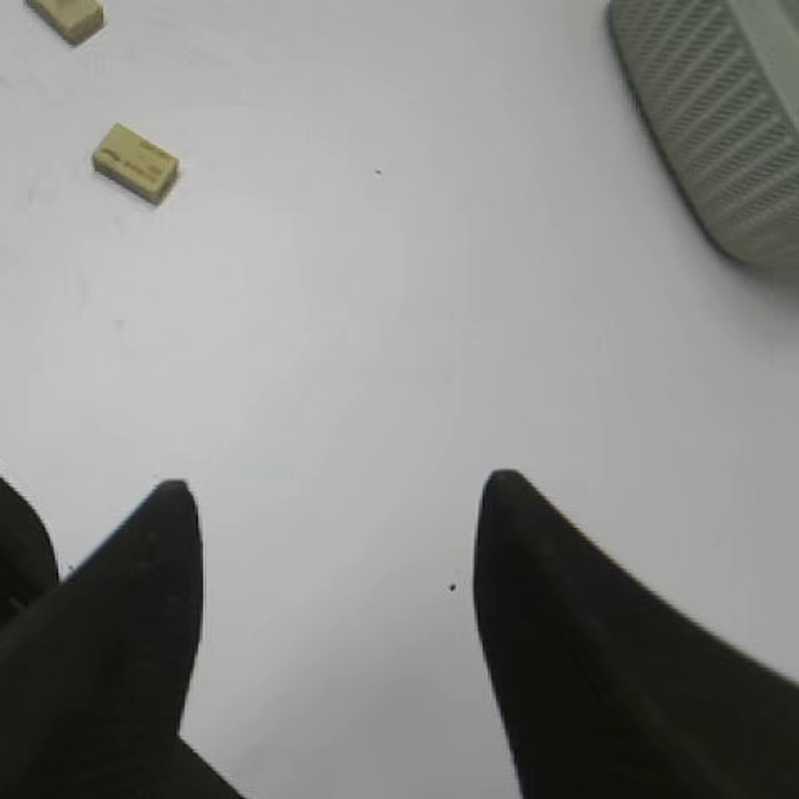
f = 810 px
For the jaws to point directly at the basket at (748, 133), the camera frame direction is up.
The eraser at (137, 165) is located 0.285 m from the end effector's fingertips.
The forward distance from the fingertips along the approach axis to the basket at (748, 133) is 0.277 m.
To grasp the basket at (748, 133), the jaws have to slide right.
